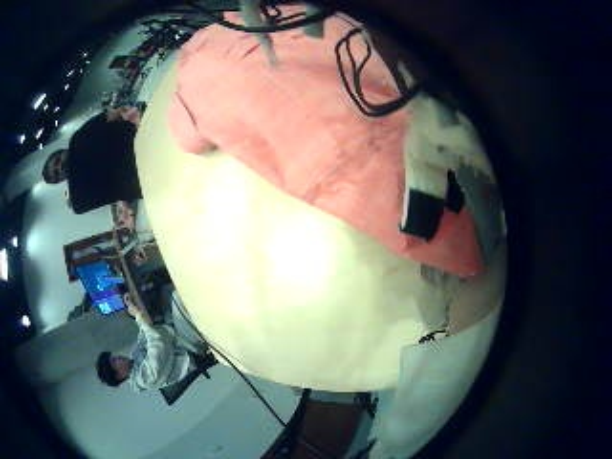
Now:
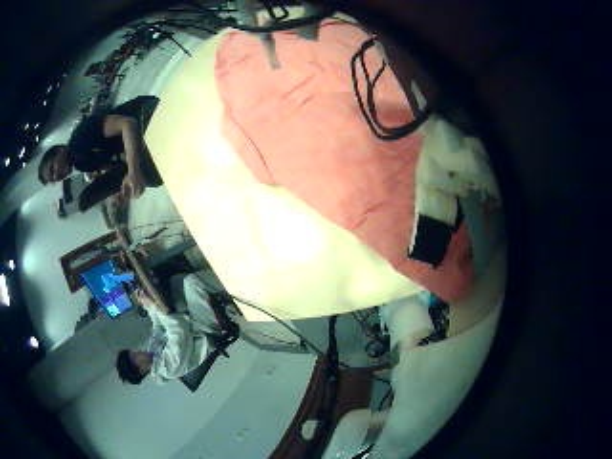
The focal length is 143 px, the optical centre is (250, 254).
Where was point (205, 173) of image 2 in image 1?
[169, 191]
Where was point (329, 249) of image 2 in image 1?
[311, 332]
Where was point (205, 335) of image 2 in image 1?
[187, 353]
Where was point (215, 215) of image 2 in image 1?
[177, 244]
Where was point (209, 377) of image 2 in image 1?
[188, 393]
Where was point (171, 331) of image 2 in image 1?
[151, 344]
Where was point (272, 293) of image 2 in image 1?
[236, 352]
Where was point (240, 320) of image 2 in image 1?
hidden
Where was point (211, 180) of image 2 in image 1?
[173, 201]
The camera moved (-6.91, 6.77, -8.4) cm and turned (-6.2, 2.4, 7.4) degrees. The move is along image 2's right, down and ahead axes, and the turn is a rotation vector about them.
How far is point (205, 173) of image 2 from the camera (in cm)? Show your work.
Same point in image 1: (169, 191)
Lens distortion: too large to triangulate
Depth by eye: about 29.1 cm
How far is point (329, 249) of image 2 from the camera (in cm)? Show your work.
Same point in image 1: (311, 332)
Lens distortion: too large to triangulate
Depth by eye: about 22.8 cm
